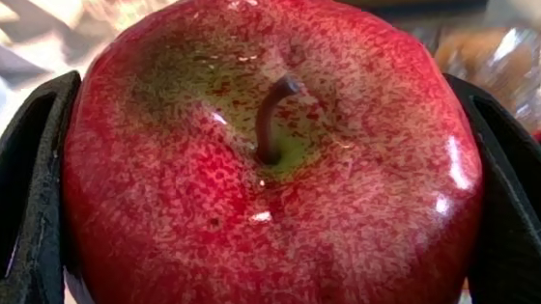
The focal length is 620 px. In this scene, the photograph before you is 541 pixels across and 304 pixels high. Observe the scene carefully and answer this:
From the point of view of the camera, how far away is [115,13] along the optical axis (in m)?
0.672

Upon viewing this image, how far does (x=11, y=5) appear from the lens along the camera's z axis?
702 mm

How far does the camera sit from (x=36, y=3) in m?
0.693

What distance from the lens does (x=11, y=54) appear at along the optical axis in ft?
2.132

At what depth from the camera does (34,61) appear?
2.140ft
